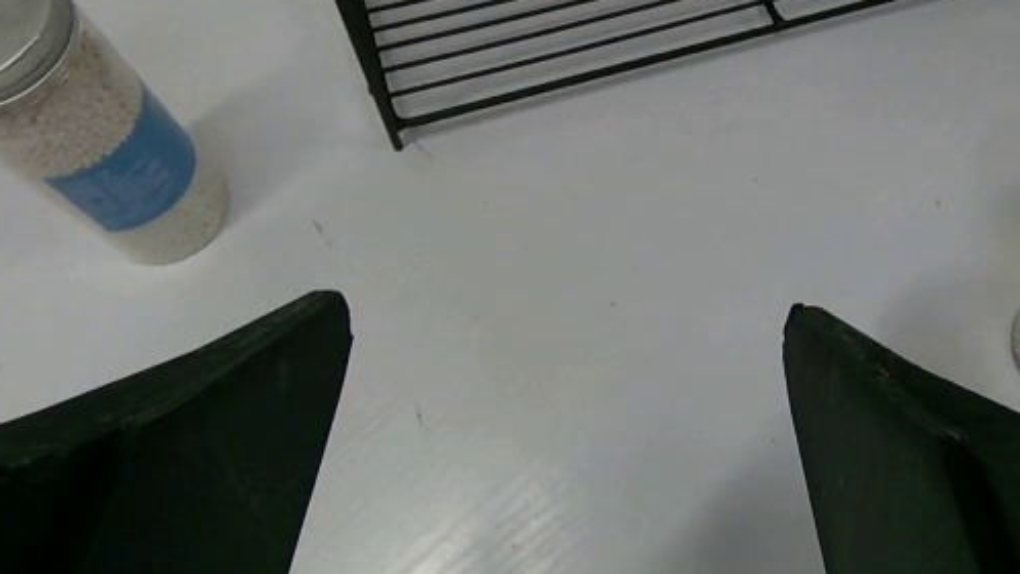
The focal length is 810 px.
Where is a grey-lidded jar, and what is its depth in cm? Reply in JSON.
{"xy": [35, 85], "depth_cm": 26.4}
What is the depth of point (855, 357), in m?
0.112
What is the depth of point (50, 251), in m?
0.380
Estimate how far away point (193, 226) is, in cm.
36.9
